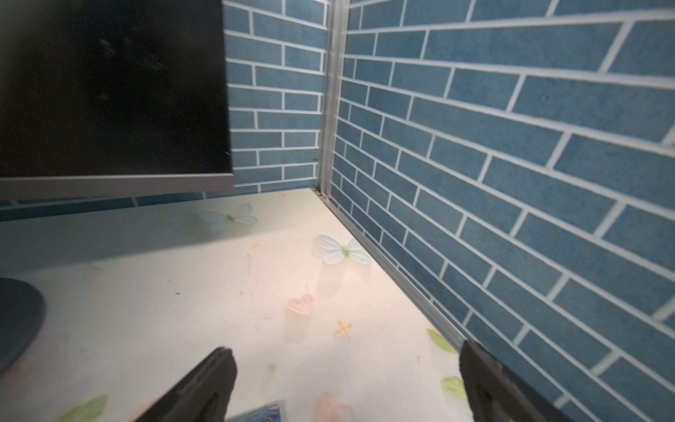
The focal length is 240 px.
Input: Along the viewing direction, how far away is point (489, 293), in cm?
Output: From where the picture was taken, point (489, 293) is about 32.0 centimeters away.
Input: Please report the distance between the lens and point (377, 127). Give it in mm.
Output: Point (377, 127) has a depth from the camera of 473 millimeters.
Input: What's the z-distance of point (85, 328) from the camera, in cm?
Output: Seen from the camera, point (85, 328) lies at a depth of 26.2 centimeters.
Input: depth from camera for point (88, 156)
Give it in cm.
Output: The camera is separated from point (88, 156) by 18.1 centimeters.
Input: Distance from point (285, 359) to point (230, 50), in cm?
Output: A straight line from point (230, 50) to point (285, 359) would be 49.7 centimeters long.
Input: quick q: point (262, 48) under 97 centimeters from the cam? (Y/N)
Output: Y
